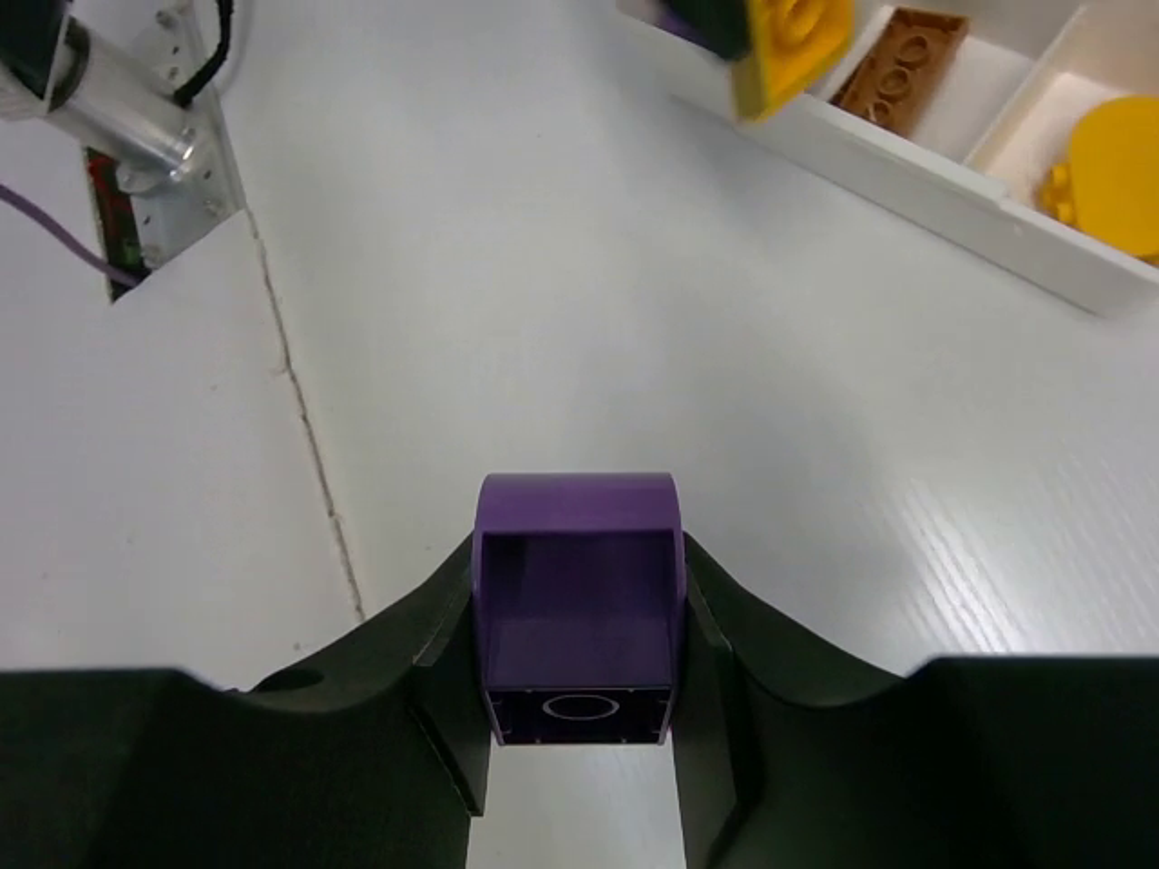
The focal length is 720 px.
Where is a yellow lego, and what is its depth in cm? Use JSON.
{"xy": [803, 37], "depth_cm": 19.4}
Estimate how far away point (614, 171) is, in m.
0.375
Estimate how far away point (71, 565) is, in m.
0.472
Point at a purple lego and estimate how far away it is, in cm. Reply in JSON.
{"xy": [576, 556], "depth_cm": 11.6}
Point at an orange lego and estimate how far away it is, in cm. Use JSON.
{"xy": [891, 85], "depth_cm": 30.7}
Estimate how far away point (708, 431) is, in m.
0.334
